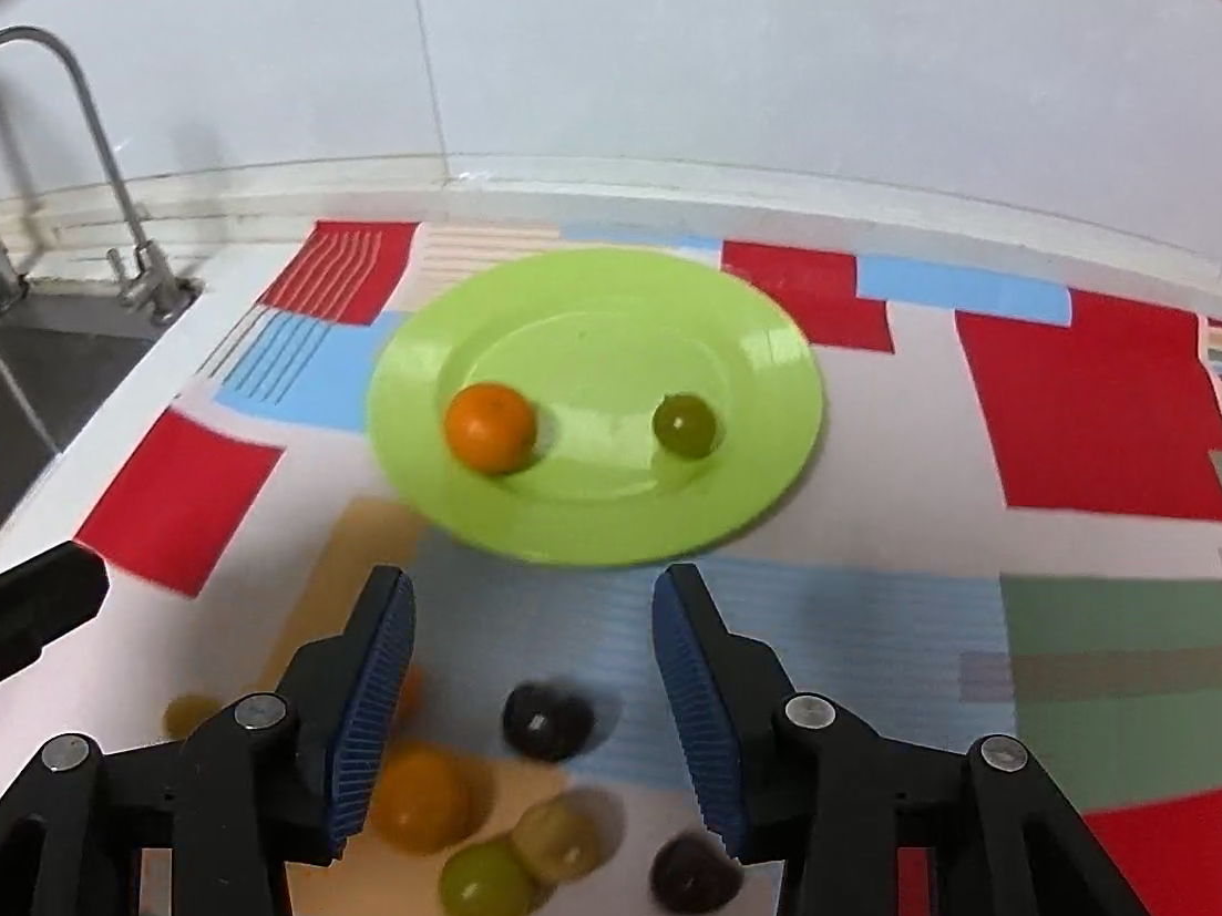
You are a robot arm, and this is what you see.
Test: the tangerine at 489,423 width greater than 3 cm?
yes

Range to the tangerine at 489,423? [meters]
roughly 0.285 m

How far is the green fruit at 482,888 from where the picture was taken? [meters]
roughly 0.160 m

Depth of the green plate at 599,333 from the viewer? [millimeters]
roughly 367 mm

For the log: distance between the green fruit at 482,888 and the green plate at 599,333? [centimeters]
roughly 27.7 cm

